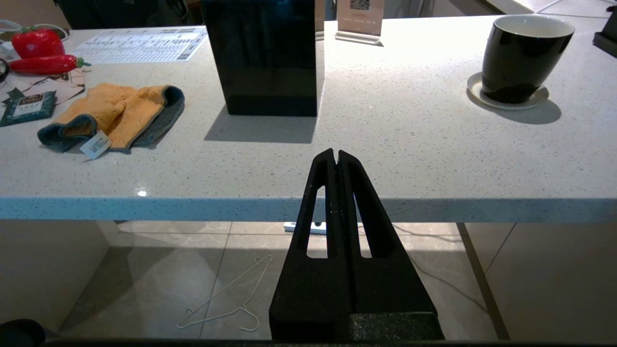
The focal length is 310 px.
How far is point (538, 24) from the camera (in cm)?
42.7
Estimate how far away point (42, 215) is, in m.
0.389
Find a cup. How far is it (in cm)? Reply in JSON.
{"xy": [523, 58], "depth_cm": 40.5}
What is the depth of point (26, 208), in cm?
38.2
